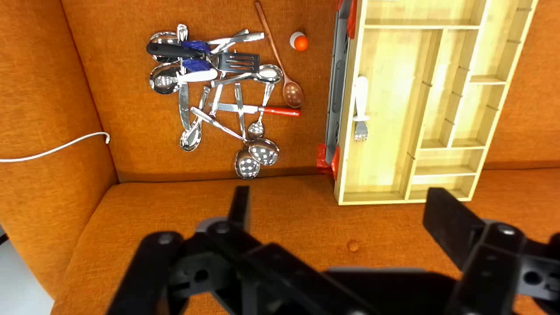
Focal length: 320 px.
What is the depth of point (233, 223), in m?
0.120
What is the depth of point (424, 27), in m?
0.538
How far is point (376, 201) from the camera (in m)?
0.707
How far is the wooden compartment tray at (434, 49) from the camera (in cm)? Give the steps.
Physical size ≈ 30.2 cm
Edges: (344, 93), (501, 108)
Size in the image = √((501 - 344)² + (108 - 93)²) = 158 px
Distance = focal length × physical size / size in the image = 320 × 30.2 / 158 = 61.2 cm
